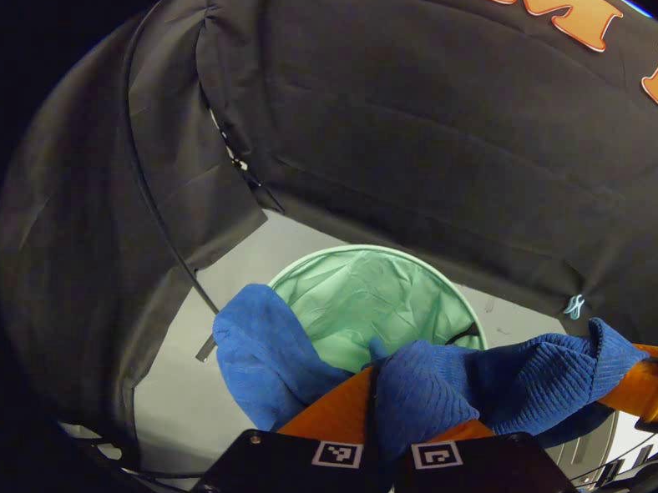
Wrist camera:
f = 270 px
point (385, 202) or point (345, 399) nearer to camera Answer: Point (345, 399) is closer.
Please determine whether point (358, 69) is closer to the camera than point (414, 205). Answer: yep
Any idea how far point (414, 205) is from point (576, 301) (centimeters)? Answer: The distance is about 93 centimeters.
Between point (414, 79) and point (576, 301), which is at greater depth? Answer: I'd go with point (576, 301).
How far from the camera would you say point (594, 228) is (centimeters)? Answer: Looks like 53 centimeters.
